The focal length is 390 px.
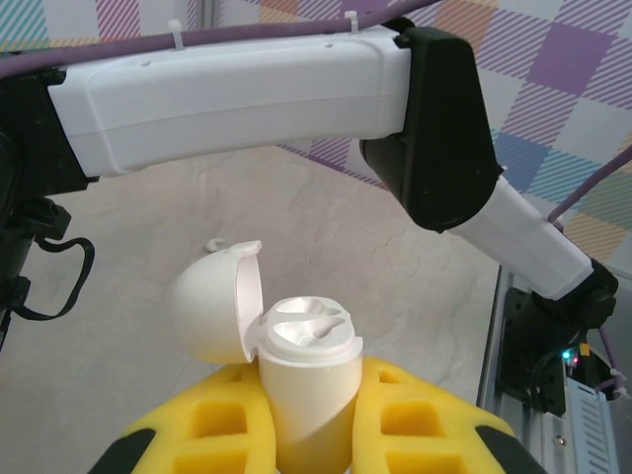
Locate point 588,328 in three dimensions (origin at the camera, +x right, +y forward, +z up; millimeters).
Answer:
(297, 411, -96)

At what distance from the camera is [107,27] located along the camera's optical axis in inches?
25.93

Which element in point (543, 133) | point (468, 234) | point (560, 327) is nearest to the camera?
point (468, 234)

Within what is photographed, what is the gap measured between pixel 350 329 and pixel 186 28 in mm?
913

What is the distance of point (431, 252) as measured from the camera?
0.618 m

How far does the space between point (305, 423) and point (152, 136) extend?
17.7cm

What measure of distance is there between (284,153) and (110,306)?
1.666 feet

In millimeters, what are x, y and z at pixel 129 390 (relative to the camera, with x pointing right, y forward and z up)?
(-159, 338, -134)

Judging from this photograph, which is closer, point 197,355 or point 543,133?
point 197,355

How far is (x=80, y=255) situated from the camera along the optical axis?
0.460m

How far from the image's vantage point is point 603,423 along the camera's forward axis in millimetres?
411

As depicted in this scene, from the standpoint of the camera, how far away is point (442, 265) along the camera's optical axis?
1.955 feet

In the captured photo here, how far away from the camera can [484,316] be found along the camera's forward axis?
0.516 m

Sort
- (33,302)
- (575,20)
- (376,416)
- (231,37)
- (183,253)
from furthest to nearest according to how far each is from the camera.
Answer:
(575,20) > (183,253) > (33,302) > (231,37) > (376,416)

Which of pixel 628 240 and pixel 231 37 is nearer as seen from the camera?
pixel 231 37

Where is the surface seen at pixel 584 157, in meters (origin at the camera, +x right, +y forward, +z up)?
(0.460, 0.645, 0.136)

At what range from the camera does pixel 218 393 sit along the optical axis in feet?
0.233

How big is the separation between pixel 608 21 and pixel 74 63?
2.306 feet

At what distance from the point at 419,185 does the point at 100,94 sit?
0.178 meters

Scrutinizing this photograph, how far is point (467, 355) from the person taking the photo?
1.480ft

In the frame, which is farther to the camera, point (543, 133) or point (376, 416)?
point (543, 133)

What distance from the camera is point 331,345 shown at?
2.76 inches

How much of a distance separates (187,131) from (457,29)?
2.035ft
